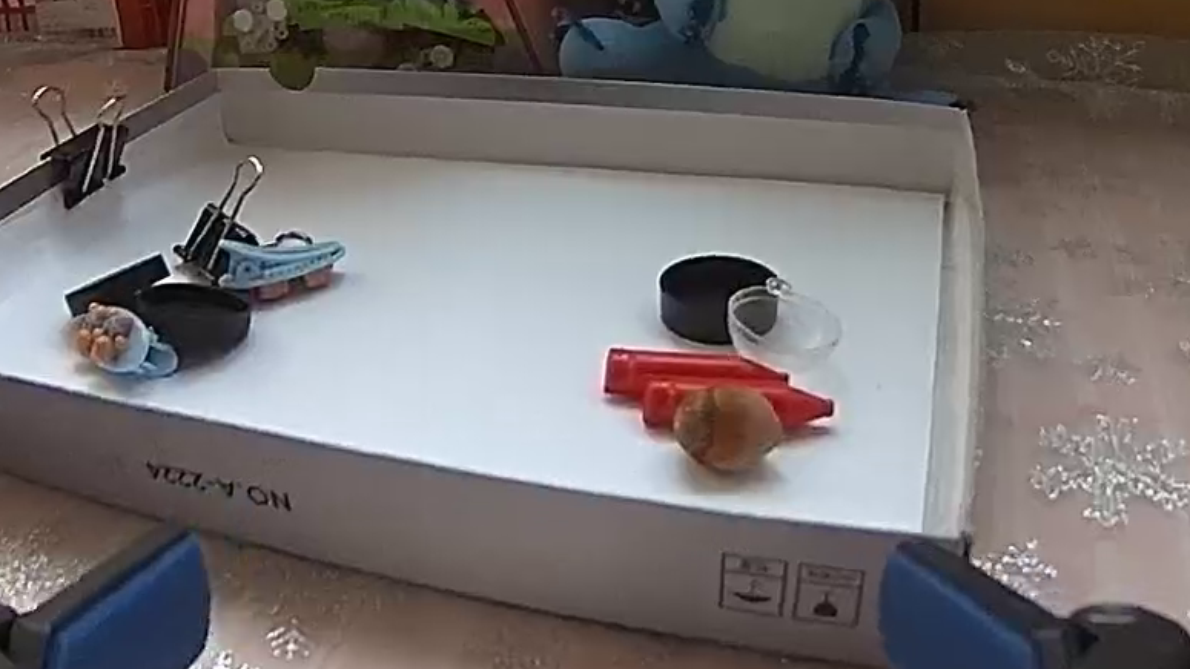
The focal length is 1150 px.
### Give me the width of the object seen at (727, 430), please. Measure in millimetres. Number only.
23

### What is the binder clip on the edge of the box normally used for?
Holding sheets of paper together

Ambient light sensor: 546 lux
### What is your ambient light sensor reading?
546 lux

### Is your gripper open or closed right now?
Open

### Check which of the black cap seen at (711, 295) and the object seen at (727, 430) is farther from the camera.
black cap

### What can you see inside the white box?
Black round lids, red crayon-shaped pieces, a brown ball, a clear cup, a binder clip, a black block, a light blue clip and a small light blue cup

